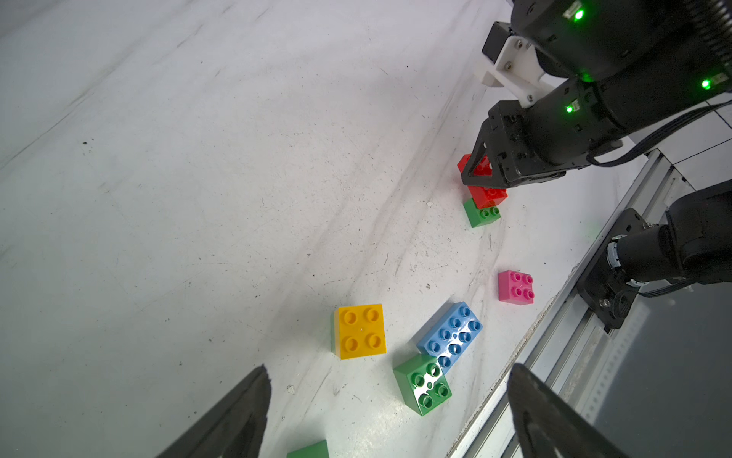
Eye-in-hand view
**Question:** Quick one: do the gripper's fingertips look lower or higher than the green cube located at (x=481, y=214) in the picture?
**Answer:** lower

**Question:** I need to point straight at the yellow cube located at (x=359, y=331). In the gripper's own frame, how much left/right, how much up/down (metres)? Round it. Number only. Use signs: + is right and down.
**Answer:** -0.01, +0.05

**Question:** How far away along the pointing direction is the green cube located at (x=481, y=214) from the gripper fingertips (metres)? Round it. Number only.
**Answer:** 0.22

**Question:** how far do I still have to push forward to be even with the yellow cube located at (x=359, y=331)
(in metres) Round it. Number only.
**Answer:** 0.06

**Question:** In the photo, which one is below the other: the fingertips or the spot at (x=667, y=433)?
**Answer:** the spot at (x=667, y=433)

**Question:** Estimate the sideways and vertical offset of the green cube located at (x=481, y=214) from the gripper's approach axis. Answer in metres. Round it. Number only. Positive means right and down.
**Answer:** +0.12, +0.03

